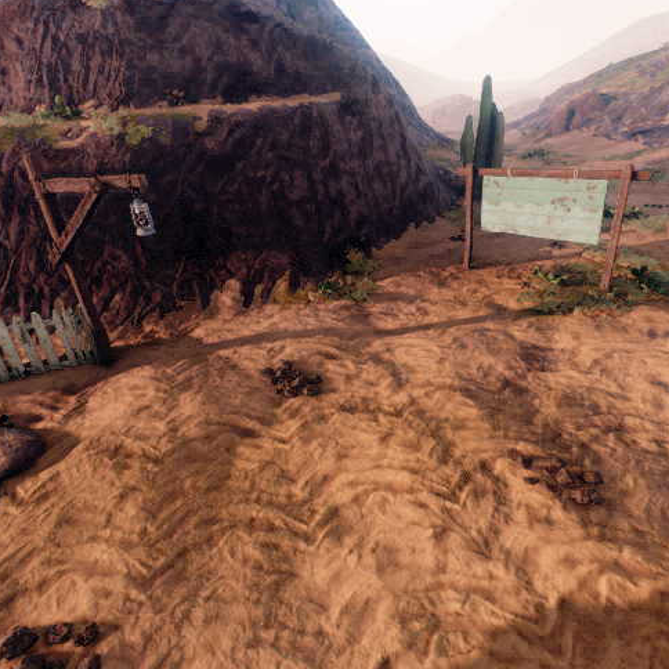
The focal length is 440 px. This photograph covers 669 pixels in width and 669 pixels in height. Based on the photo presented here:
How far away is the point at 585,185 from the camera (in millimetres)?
7892

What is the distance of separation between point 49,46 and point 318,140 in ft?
24.6

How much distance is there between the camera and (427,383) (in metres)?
6.06

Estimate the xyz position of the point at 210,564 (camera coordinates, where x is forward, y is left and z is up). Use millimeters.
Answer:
(3838, 1072, -2000)

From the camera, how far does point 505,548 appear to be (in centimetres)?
369

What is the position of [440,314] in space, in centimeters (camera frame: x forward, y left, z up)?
(815, -196, 36)

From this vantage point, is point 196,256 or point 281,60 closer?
point 196,256

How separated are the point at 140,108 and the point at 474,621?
12.6 metres

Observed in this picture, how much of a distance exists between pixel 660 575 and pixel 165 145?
1052 cm

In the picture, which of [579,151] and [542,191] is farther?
[579,151]

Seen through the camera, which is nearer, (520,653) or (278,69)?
(520,653)

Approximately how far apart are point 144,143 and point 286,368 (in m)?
6.38

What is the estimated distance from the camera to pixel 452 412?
5424 mm

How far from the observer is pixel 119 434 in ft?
17.4

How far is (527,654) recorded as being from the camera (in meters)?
2.95

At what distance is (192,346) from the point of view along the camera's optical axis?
733 cm

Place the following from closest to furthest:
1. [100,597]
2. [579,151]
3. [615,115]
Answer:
[100,597] < [579,151] < [615,115]

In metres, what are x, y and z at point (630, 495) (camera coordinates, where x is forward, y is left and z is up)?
(4.12, -2.79, -1.52)

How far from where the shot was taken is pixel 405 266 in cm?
1042

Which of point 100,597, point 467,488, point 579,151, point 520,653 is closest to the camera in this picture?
point 520,653

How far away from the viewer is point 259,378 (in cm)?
631

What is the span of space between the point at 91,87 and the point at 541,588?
1397 centimetres

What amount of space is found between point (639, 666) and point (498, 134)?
639 inches
